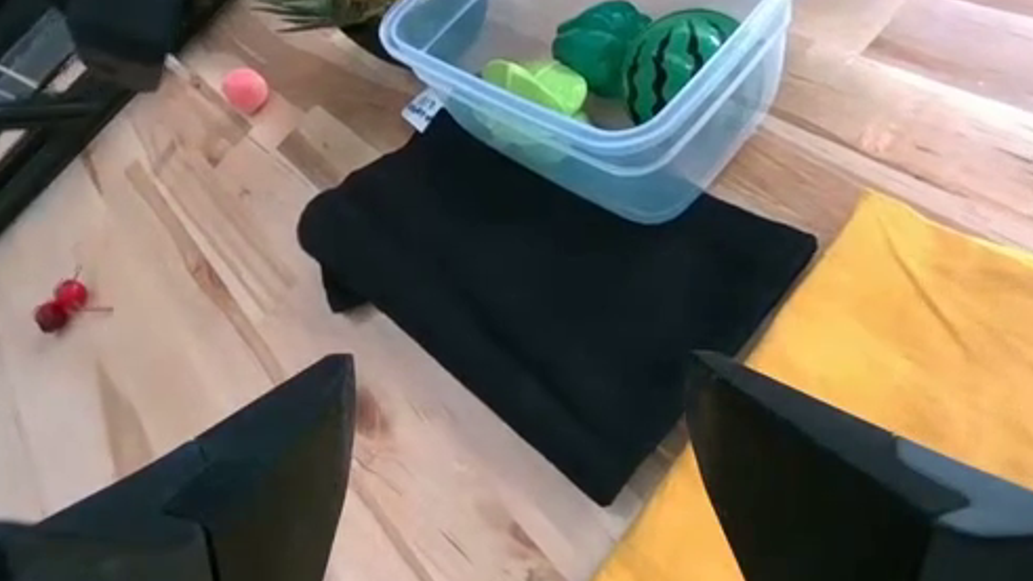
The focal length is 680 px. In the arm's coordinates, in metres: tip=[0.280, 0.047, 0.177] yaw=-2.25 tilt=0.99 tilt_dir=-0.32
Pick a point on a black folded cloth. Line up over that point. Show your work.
Black folded cloth: pixel (556, 295)
Where the gripper would land: (736, 547)
Error right in the picture ≈ -0.057 m
Error up in the picture ≈ 0.112 m
Picture right, in the arm's axes = (cos(yaw), sin(yaw)) = (cos(-2.25), sin(-2.25)) = (-0.628, -0.778)
Picture up, in the arm's axes = (-sin(yaw), cos(yaw)) = (0.778, -0.628)
Move = error right · picture right + error up · picture up = -0.057 · (-0.628, -0.778) + 0.112 · (0.778, -0.628) = (0.123, -0.026) m
New position = tip + move = (0.280, 0.047) + (0.123, -0.026) = (0.403, 0.021) m
Length of the move = √(0.123² + (-0.026)²) = 0.126 m
Already lined up (within 0.02 m)? 0.126 ≥ 0.02, so no
